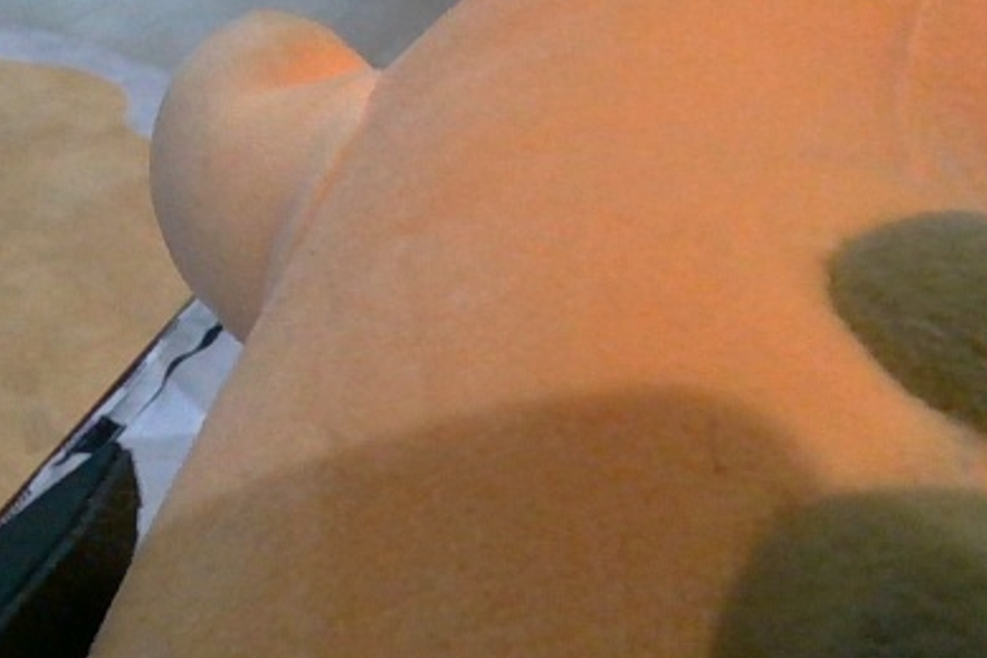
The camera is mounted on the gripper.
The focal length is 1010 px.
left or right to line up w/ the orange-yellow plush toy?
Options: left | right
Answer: right
